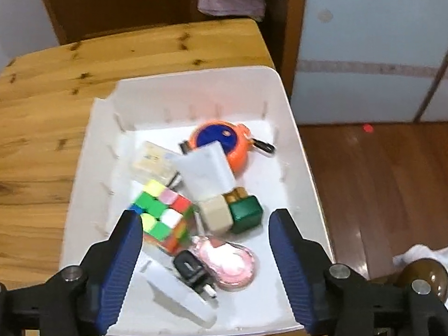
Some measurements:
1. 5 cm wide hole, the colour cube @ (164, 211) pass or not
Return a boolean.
false
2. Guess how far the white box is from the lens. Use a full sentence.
The range from the camera to the white box is 41.6 cm.
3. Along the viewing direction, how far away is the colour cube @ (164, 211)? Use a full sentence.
The camera sees the colour cube @ (164, 211) at a depth of 29.0 cm.
